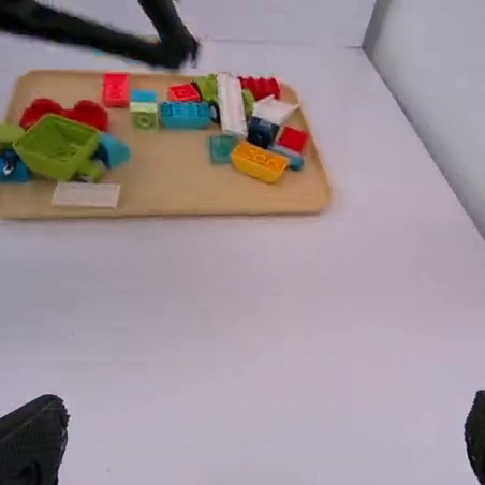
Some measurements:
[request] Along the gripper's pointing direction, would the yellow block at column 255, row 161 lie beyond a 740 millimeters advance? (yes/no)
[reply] No
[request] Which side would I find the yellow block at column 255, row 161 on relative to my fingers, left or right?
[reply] Left
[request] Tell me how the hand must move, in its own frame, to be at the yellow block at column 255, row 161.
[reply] Left: 17 millimeters; down: 39 millimeters; forward: 439 millimeters
